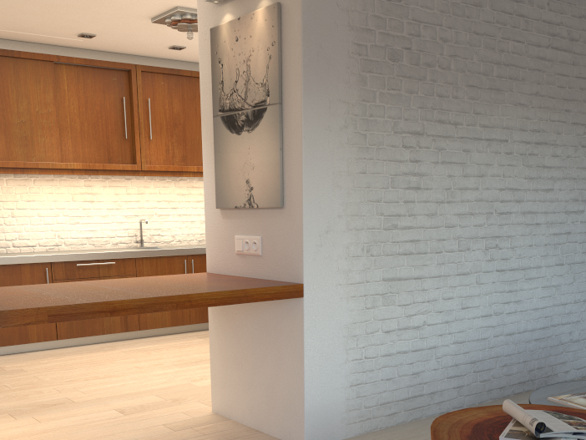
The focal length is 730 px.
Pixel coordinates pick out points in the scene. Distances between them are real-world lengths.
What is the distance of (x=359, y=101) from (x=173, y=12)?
8.21 ft

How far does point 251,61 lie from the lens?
4.16 metres

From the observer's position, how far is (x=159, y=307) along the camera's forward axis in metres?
3.35

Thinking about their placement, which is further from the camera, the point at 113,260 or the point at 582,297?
the point at 113,260

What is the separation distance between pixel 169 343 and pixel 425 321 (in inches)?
138

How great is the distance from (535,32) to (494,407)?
2.81 meters

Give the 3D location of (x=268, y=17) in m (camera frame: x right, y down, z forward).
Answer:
(-0.13, -1.01, 4.03)

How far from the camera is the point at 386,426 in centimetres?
426

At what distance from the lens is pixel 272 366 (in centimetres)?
410

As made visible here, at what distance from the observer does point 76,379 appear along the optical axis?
5658 mm

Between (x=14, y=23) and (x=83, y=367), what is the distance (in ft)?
9.41

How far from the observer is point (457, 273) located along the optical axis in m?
4.61

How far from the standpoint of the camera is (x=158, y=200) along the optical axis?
8301 mm

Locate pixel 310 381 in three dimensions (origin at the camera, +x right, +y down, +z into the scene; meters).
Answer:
(0.09, 0.87, 3.89)

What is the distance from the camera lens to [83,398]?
5044mm

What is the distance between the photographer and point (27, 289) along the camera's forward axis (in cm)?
375

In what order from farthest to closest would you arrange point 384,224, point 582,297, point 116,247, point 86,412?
point 116,247
point 582,297
point 86,412
point 384,224

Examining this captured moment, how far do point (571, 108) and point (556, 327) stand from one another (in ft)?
4.98

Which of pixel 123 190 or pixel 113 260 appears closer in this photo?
pixel 113 260

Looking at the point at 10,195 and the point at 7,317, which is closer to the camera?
the point at 7,317

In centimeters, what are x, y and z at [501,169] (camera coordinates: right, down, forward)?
(133, -31, 483)

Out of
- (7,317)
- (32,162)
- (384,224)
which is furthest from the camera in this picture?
(32,162)

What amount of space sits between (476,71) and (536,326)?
1801mm
